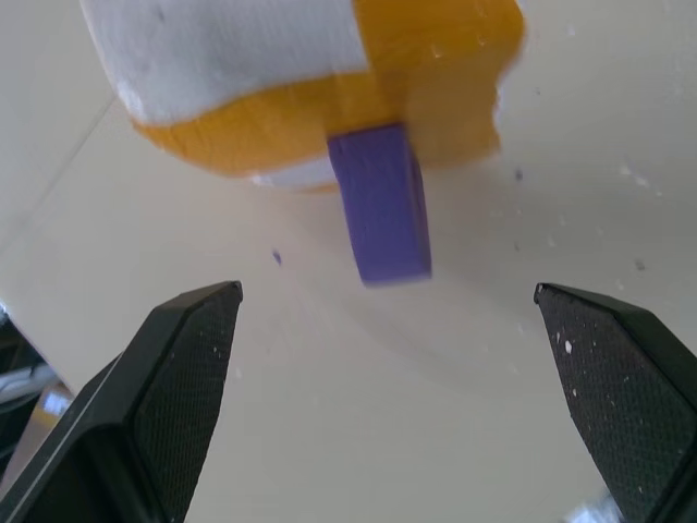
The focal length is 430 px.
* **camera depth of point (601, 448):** 3.1 inches
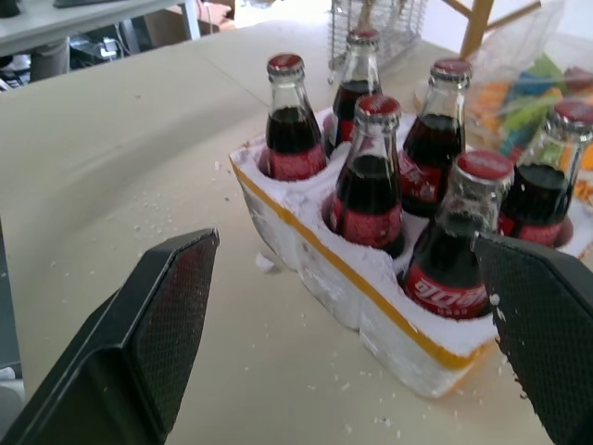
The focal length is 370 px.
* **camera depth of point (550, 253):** 3.0 inches
